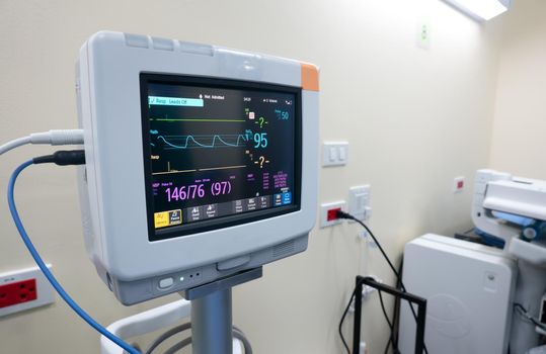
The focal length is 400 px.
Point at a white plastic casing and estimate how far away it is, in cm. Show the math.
Position in the image: (127, 159)
Edge pixels: (159, 39), (179, 288)
Size in the image = √((179 − 159)² + (288 − 39)²) = 250 px
Actual size ≈ 26.1 cm
Depth = focal length × actual size ÷ size in the image = 400 × 26.1 ÷ 250 = 41.8 cm
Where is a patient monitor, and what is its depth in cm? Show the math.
Position in the image: (192, 160)
Edge pixels: (180, 289), (203, 45)
Size in the image = √((203 − 180)² + (289 − 45)²) = 245 px
Actual size ≈ 28.1 cm
Depth = focal length × actual size ÷ size in the image = 400 × 28.1 ÷ 245 = 45.9 cm
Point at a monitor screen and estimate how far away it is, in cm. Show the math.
Position in the image: (218, 153)
Edge pixels: (145, 171), (299, 130)
Size in the image = √((299 − 145)² + (171 − 130)²) = 159 px
Actual size ≈ 19.2 cm
Depth = focal length × actual size ÷ size in the image = 400 × 19.2 ÷ 159 = 48.3 cm
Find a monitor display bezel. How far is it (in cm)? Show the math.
Position in the image: (231, 217)
Edge pixels: (209, 230), (223, 80)
Size in the image = √((223 − 209)² + (230 − 80)²) = 151 px
Actual size ≈ 17.5 cm
Depth = focal length × actual size ÷ size in the image = 400 × 17.5 ÷ 151 = 46.4 cm
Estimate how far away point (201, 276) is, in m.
0.47
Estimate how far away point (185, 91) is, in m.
0.45
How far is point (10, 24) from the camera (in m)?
0.56
